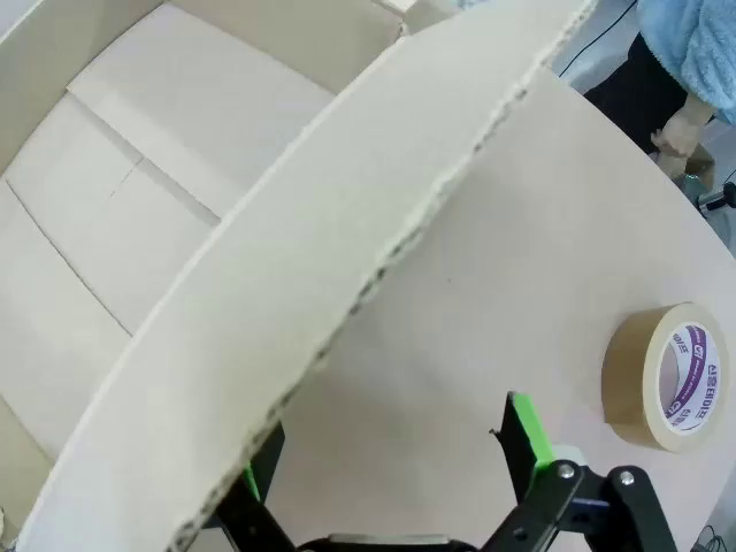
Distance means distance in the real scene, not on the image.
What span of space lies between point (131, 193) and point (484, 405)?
28.4cm

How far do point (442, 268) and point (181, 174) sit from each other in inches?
7.52

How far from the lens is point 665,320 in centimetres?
23.0

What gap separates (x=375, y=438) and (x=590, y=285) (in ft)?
0.628

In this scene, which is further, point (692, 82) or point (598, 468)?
point (692, 82)

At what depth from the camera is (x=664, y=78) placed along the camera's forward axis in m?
0.546

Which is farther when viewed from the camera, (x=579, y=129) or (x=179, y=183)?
(x=579, y=129)

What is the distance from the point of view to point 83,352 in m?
0.231

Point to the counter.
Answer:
(518,265)

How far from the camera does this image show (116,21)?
0.831 ft

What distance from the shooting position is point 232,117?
0.881ft

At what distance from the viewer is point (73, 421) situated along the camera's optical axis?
0.727 feet

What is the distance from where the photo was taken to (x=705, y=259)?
29.7cm

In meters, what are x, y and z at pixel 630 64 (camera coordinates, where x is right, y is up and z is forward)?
(0.539, 0.451, 0.631)

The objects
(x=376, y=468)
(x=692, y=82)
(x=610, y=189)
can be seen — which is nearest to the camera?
(x=376, y=468)

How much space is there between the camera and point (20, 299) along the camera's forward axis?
0.752 ft

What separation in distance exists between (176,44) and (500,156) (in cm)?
28.0

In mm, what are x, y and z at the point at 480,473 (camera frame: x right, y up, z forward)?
(75, -126, 247)

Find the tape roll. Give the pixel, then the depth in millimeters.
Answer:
(671, 377), 274 millimeters
